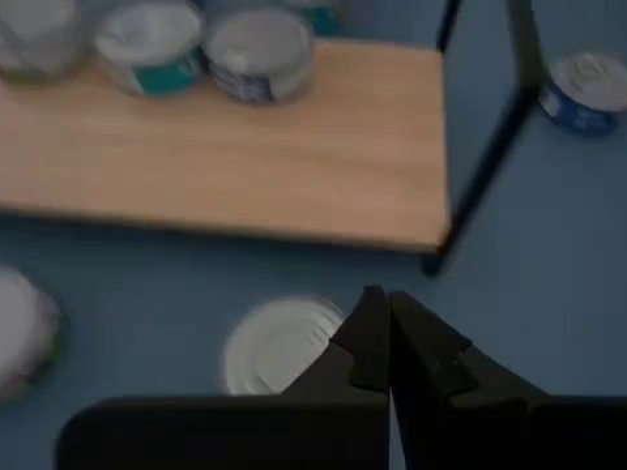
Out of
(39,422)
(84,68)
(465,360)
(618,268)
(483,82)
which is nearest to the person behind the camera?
(465,360)

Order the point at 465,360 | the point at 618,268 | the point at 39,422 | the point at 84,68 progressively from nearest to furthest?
1. the point at 465,360
2. the point at 39,422
3. the point at 618,268
4. the point at 84,68

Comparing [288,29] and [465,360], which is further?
[288,29]

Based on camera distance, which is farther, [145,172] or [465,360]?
[145,172]

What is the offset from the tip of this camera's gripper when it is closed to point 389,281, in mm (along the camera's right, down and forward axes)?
(35, 14, 199)

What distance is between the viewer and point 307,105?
13.35 inches

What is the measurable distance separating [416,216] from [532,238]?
110 millimetres

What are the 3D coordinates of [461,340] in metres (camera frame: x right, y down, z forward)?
(0.027, 0.019, 0.075)

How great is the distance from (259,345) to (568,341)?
210 mm

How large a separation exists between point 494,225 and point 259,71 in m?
0.21

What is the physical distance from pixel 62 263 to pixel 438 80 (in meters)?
0.33

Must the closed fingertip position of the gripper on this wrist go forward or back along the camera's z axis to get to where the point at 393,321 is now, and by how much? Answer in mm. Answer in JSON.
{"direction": "back", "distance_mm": 23}

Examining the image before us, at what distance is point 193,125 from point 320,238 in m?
0.14

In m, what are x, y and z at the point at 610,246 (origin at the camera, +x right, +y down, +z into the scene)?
(0.235, 0.009, 0.311)

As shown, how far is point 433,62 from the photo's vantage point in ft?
1.17

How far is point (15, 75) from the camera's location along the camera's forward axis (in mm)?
351

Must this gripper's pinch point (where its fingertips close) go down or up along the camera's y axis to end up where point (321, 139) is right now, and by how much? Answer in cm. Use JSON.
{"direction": "up", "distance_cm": 9.2}

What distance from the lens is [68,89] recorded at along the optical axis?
0.36m

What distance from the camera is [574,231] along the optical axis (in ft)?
1.04

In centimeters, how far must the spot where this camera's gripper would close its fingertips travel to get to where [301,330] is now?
15.8

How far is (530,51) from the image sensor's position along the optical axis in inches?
6.31

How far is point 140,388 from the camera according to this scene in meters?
0.28

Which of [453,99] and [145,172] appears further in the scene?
[453,99]

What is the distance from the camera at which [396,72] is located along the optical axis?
354 millimetres

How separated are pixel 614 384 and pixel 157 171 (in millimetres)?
346

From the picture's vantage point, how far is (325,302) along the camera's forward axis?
0.30 metres

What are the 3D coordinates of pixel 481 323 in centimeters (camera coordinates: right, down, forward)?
(11.8, 6.2, 28.7)
